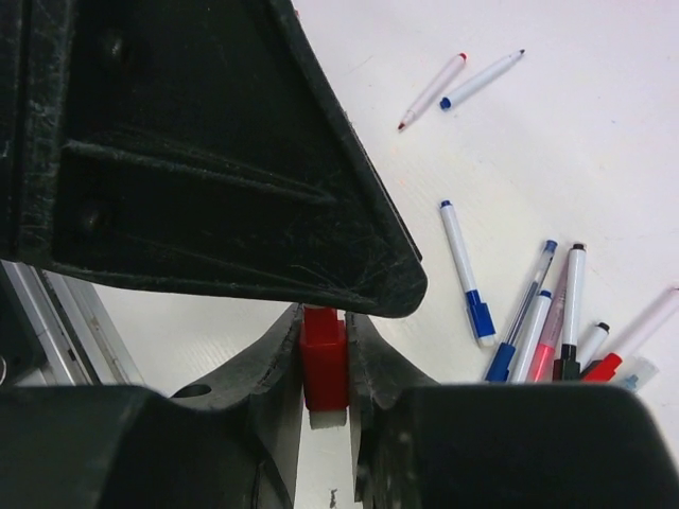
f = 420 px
### Find the distance between point column 222, row 124 and the camera. Round it.
Depth: 3in.

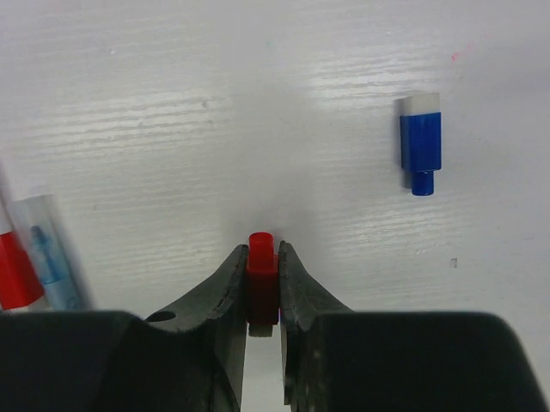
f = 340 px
### Find the distance between point column 211, row 156 and the camera. Round it.
Depth: 6in.

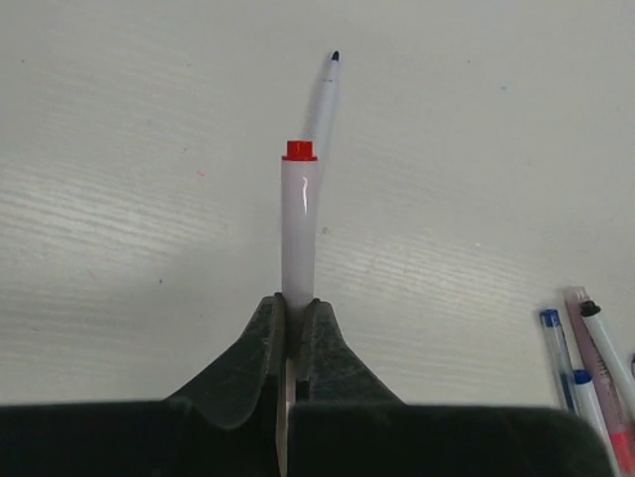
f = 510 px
### Find the distance between point column 4, row 228 and the camera. Round it.
Depth: 8in.

